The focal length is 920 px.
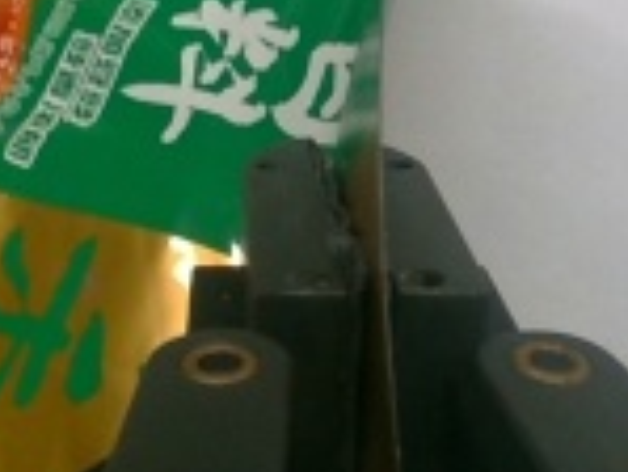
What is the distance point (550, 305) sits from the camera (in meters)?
0.16

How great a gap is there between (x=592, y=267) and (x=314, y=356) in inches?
3.79

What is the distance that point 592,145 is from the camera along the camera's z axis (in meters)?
0.18

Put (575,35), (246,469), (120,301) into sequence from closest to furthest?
(246,469) → (120,301) → (575,35)

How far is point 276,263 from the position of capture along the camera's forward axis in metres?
0.09

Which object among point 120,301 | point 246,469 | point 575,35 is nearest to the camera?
point 246,469

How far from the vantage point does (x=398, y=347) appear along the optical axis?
0.08m

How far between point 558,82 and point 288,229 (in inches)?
4.23

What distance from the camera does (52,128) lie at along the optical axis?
0.600 ft

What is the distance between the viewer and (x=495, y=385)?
71 mm

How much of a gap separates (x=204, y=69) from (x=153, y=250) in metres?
0.04

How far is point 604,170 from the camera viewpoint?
0.17m

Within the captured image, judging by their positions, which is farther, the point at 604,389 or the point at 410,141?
the point at 410,141

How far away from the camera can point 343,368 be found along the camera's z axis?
0.274ft

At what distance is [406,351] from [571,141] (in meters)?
0.11

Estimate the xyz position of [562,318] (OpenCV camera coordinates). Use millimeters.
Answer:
(42, 14, 162)

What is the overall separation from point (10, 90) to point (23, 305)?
50 millimetres

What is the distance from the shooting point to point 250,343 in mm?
75

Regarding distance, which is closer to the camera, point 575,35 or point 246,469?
point 246,469

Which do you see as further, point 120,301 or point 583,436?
point 120,301

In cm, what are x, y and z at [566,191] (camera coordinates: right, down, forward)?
(4.6, -0.8, 17.3)

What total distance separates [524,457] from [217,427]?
0.02 meters

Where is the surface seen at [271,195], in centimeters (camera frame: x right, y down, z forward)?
(-0.5, -0.5, 10.4)
